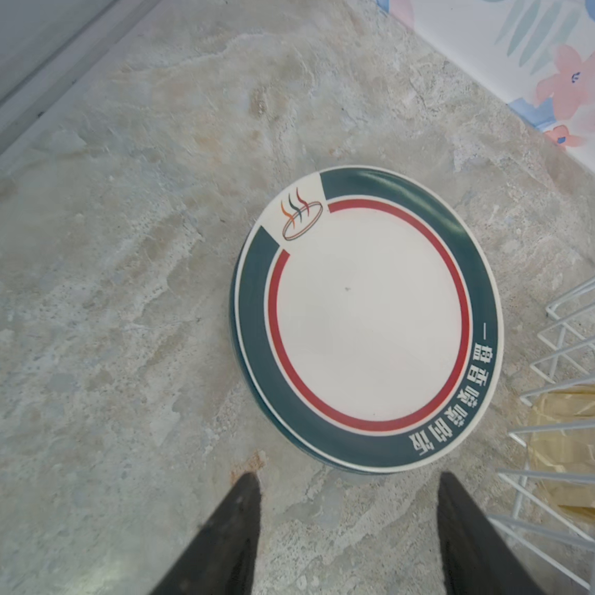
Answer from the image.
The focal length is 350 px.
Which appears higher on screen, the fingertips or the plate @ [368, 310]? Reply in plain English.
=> In the camera image, the plate @ [368, 310] appears higher than the fingertips.
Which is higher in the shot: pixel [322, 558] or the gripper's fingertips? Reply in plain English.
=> In the shot, the gripper's fingertips appear higher than pixel [322, 558].
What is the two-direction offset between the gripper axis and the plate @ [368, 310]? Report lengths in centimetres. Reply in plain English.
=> The in-plane displacement from the gripper axis to the plate @ [368, 310] amounts to 1.6 cm to the right and 2.7 cm down.
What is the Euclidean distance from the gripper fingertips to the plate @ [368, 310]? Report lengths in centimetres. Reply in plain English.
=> Straight-line range from the fingertips to the plate @ [368, 310]: 14.4 cm.
